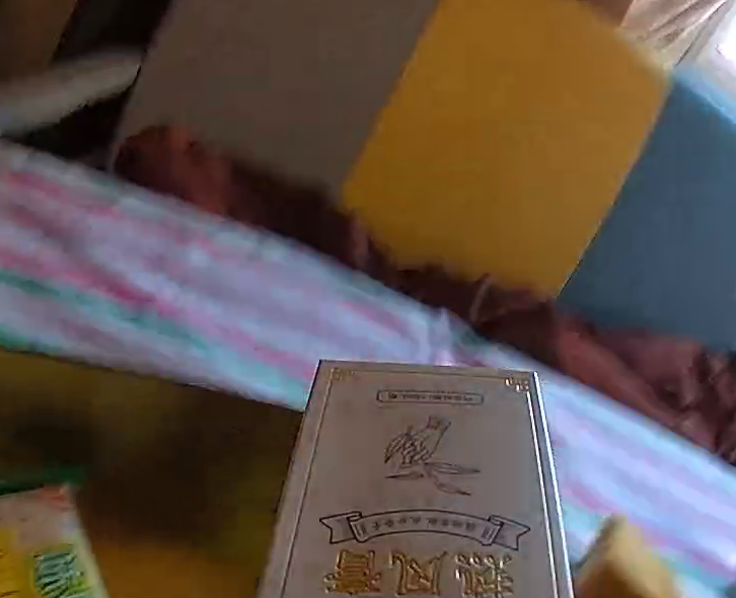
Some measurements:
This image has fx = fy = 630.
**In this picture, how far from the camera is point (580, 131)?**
92.3 centimetres

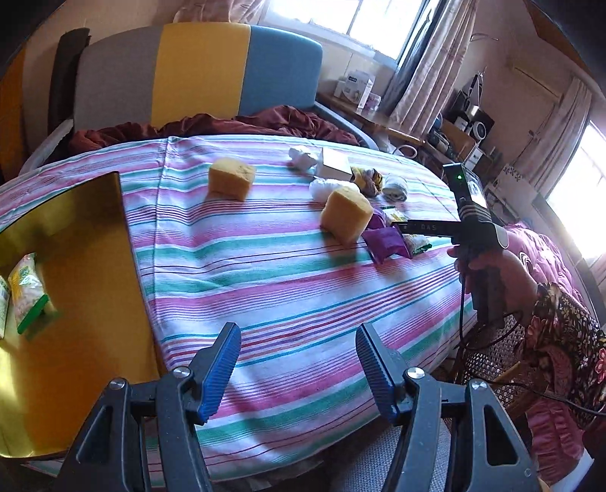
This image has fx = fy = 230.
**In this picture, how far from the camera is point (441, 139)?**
146.2 centimetres

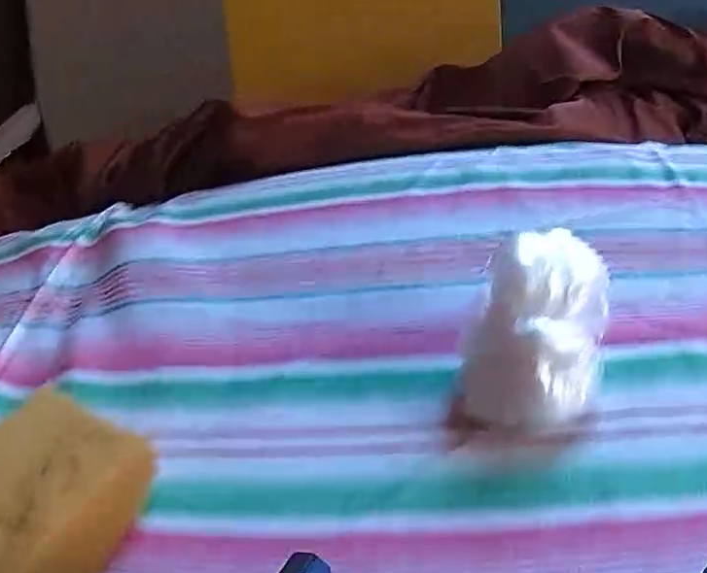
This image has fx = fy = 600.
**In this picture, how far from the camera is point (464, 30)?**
75.6 centimetres

